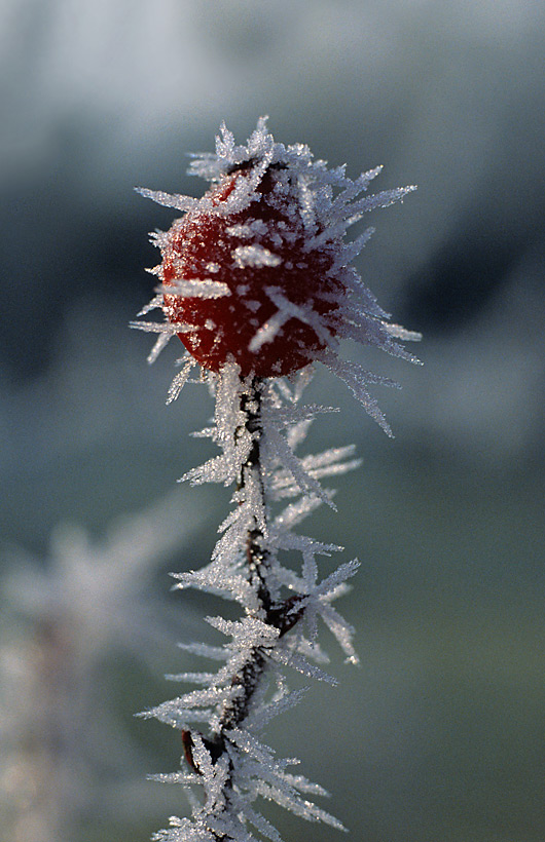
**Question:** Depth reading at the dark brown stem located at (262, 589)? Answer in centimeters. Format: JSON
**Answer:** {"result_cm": 5.3}

